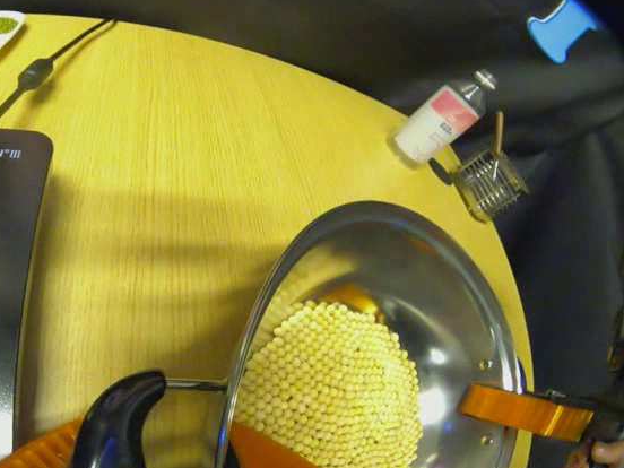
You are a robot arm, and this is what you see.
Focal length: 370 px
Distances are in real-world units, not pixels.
A straight line from the point at <130, 74> to the point at <79, 451> would be 33 cm long.
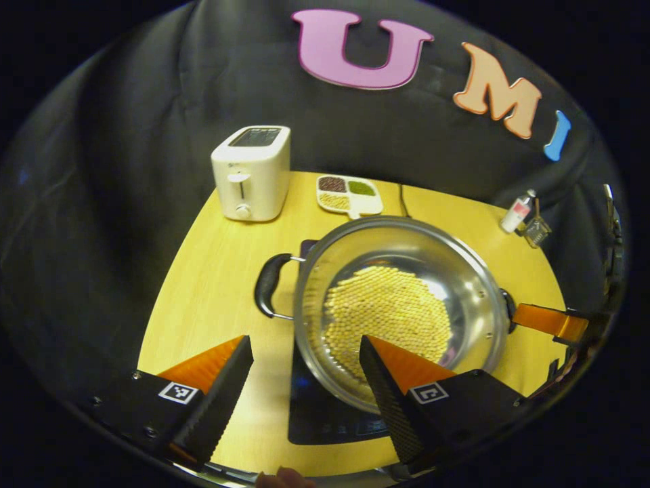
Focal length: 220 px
A straight line from the point at <414, 243> to the point at <309, 211> would be 24 cm long.
